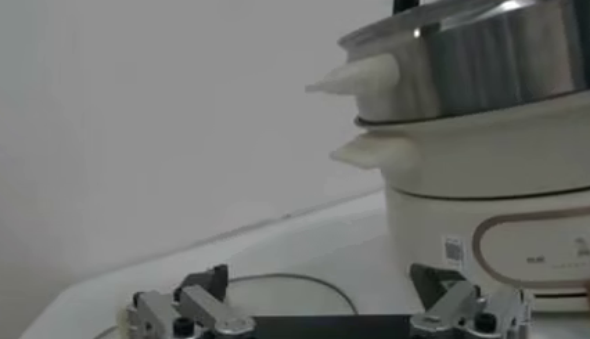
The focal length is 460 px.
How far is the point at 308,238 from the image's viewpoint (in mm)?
602

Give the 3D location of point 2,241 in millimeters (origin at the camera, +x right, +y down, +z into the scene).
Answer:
(-430, 105, 666)

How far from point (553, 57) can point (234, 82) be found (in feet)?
1.59

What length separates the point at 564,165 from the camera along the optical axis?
0.27 m

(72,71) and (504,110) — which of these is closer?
(504,110)

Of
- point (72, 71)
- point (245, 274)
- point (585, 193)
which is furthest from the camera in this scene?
point (72, 71)

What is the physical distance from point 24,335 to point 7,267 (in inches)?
6.92

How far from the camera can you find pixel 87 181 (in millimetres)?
667

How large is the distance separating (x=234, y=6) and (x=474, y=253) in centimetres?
49.5

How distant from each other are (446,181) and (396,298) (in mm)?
130

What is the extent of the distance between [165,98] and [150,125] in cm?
4.5

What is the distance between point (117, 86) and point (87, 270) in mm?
282

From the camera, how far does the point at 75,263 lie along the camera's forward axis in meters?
0.69

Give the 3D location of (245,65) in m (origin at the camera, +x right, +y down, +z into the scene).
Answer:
(-0.072, -0.152, 0.668)

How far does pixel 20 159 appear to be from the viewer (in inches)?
25.54

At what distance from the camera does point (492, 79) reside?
267mm

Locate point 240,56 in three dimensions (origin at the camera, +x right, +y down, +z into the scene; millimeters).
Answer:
(-80, -166, 664)

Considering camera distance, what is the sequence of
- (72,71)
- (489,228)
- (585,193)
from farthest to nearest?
(72,71) > (489,228) > (585,193)

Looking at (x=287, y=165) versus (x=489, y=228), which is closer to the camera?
(x=489, y=228)

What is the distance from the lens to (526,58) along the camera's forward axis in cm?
25.5

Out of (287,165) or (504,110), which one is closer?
(504,110)

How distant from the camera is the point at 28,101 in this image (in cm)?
63.7

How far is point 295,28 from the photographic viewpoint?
0.67m
